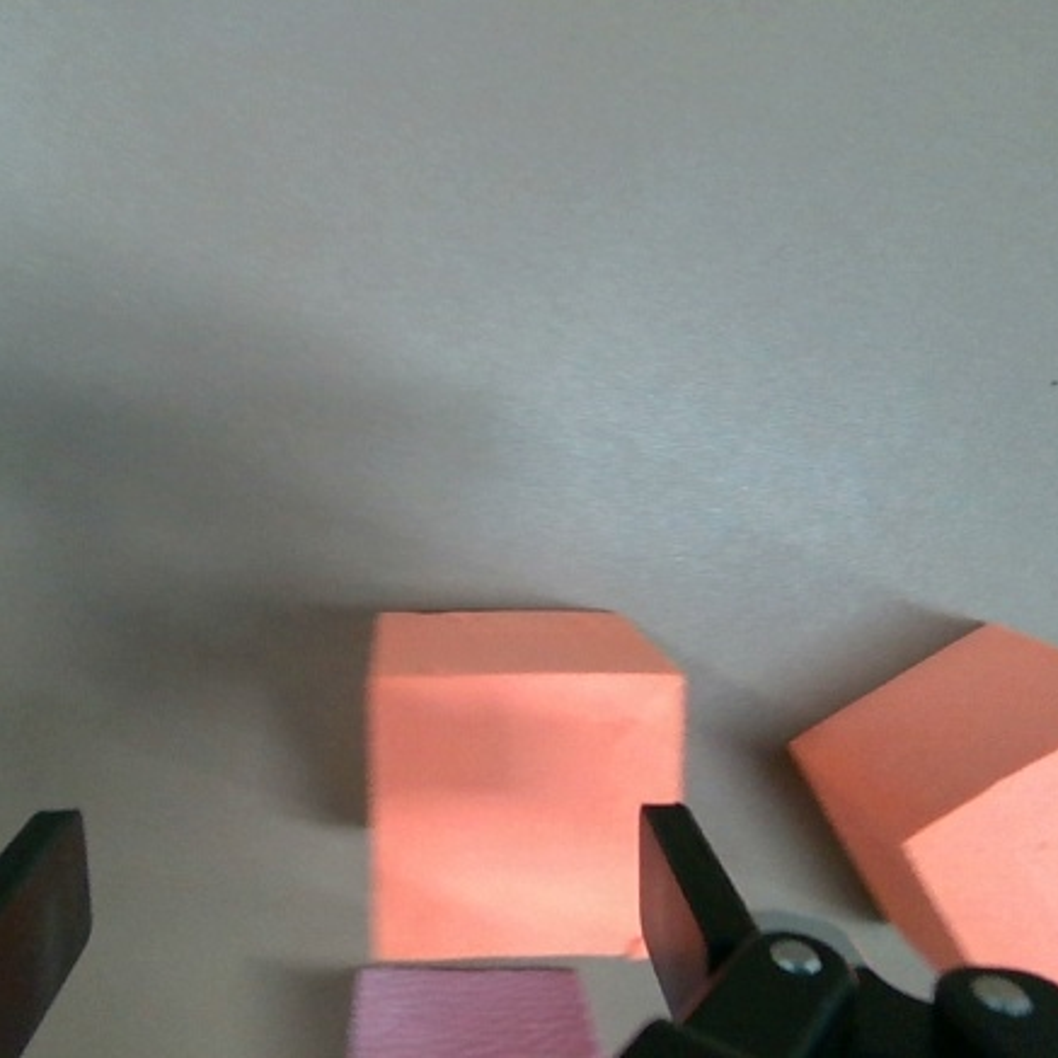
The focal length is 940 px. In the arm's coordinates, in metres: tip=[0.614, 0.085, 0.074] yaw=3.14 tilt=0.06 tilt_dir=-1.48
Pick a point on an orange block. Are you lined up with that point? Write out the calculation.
Orange block: pixel (516, 771)
Spot straight below the gripper: (372, 777)
Error right in the picture ≈ 0.029 m
Error up in the picture ≈ 0.001 m
Picture right, in the arm's axes = (cos(yaw), sin(yaw)) = (cos(3.14), sin(3.14)) = (-1.000, 0.002)
Picture up, in the arm's axes = (-sin(yaw), cos(yaw)) = (-0.002, -1.000)
Move = error right × picture right + error up × picture up = 0.029 × (-1.000, 0.002) + 0.001 × (-0.002, -1.000) = (-0.029, -0.001) m
Goal = tip + move = (0.614, 0.085) + (-0.029, -0.001) = (0.585, 0.084) m
Length of the move = √((-0.029)² + (-0.001)²) = 0.029 m
Lined up (within 0.02 m)? 0.029 ≥ 0.02, so no
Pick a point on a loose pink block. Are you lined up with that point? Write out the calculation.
Loose pink block: pixel (470, 1010)
Spot straight below the gripper: (372, 777)
Error right in the picture ≈ 0.020 m
Error up in the picture ≈ -0.076 m
Picture right, in the arm's axes = (cos(yaw), sin(yaw)) = (cos(3.14), sin(3.14)) = (-1.000, 0.002)
Picture up, in the arm's axes = (-sin(yaw), cos(yaw)) = (-0.002, -1.000)
Move = error right × picture right + error up × picture up = 0.020 × (-1.000, 0.002) + (-0.076) × (-0.002, -1.000) = (-0.020, 0.076) m
Goal = tip + move = (0.614, 0.085) + (-0.020, 0.076) = (0.594, 0.161) m
Length of the move = √((-0.020)² + 0.076²) = 0.079 m
Lined up (within 0.02 m)? 0.079 ≥ 0.02, so no
